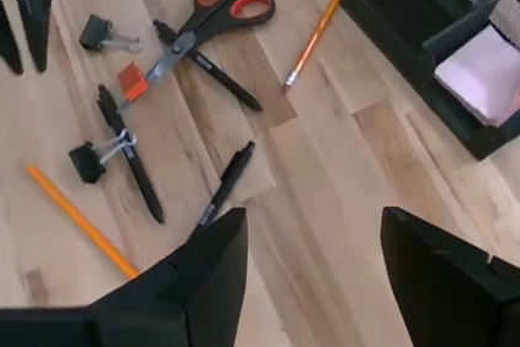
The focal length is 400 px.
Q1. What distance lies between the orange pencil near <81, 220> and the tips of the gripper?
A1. 28.6 centimeters

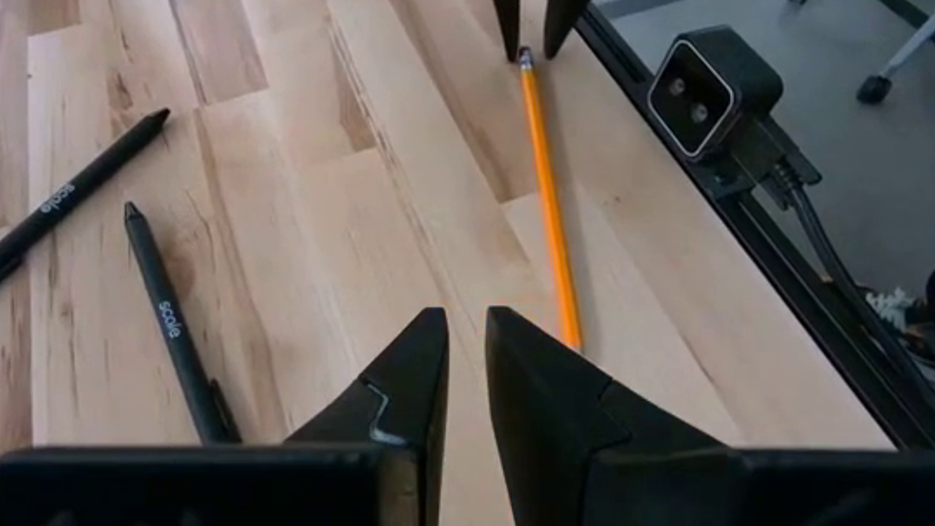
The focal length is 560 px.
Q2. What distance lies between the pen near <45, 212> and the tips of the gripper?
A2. 25.3 centimeters

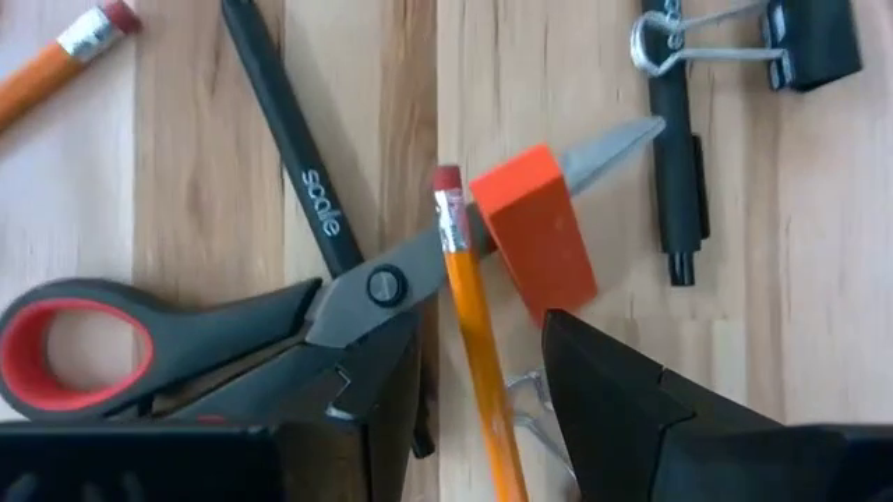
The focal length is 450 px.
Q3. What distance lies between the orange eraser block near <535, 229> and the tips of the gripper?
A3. 2.7 centimeters

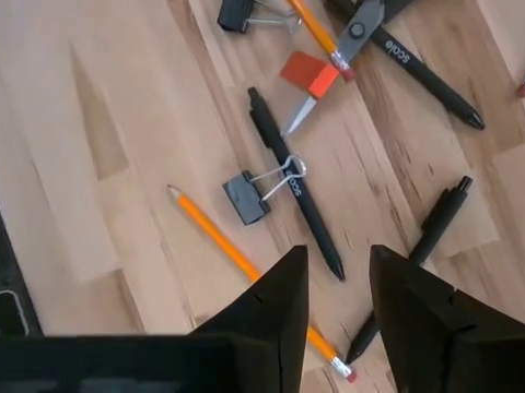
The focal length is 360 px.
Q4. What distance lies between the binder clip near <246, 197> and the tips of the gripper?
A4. 14.1 centimeters

